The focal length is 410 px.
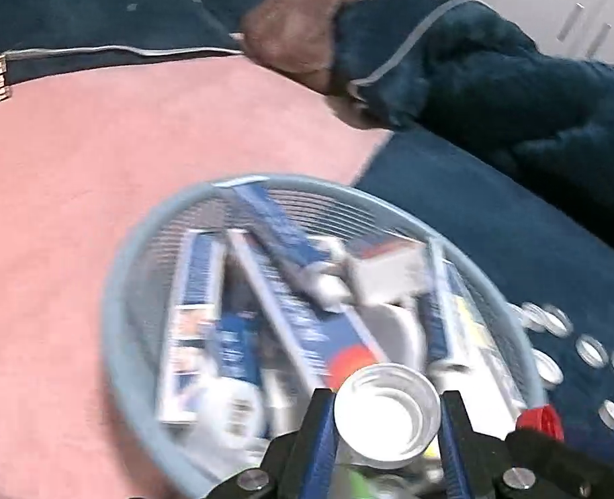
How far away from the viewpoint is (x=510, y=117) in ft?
2.290

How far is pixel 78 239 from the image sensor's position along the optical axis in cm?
30.1

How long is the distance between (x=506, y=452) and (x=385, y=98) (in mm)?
634

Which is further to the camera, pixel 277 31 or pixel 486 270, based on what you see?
pixel 277 31

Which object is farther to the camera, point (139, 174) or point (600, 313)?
point (600, 313)

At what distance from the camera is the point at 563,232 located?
0.617 m

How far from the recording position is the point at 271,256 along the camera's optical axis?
0.201m

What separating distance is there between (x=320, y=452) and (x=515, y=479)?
4.5 centimetres

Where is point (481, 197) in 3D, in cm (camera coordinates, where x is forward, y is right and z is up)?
(61.0, 27.1, 8.8)

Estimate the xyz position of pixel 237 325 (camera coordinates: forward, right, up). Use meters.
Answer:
(0.184, -0.032, -0.033)

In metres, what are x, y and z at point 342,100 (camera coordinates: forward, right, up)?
(0.744, 0.058, 0.281)

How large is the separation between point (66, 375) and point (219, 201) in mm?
145

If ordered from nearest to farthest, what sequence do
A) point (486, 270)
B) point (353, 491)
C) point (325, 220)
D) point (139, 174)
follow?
point (353, 491) < point (325, 220) < point (139, 174) < point (486, 270)

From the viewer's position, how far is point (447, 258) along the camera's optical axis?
0.300 m

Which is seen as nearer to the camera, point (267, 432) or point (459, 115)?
point (267, 432)

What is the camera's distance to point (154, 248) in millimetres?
218

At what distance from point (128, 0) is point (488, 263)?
810 millimetres

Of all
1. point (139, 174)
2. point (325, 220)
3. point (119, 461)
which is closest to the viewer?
point (119, 461)

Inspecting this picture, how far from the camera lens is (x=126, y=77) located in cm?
55.8

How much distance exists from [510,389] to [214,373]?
6.68 inches

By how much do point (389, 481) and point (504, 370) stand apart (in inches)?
4.45

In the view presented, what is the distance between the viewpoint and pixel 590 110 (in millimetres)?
632

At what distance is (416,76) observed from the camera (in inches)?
27.26
